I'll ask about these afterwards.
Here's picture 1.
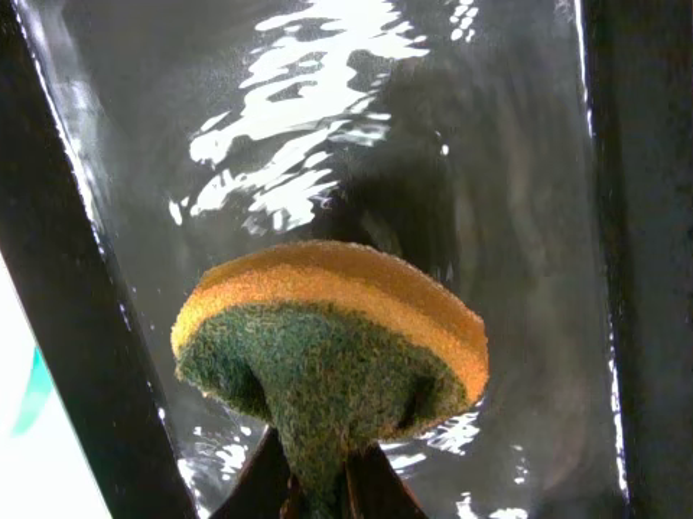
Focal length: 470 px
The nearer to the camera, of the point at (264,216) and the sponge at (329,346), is the sponge at (329,346).
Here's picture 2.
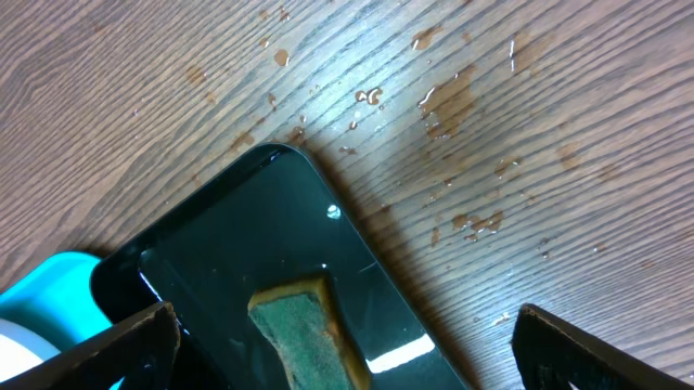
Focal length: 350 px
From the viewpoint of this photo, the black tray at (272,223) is two hundred forty-eight millimetres away.
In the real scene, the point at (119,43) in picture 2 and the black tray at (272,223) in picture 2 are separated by one hundred sixty-two millimetres, point to point.
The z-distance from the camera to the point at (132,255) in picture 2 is two hundred sixty-nine millimetres.
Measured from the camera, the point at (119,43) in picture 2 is two hundred thirty-nine millimetres away.
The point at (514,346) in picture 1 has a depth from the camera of one hundred seventy-two millimetres.
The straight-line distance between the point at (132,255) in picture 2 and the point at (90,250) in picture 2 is forty-seven millimetres.
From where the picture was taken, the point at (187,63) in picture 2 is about two hundred thirty-five millimetres away.
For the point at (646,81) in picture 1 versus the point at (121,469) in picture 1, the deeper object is the point at (121,469) in picture 1.
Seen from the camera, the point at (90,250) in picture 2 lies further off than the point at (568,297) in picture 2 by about fifty-three millimetres.
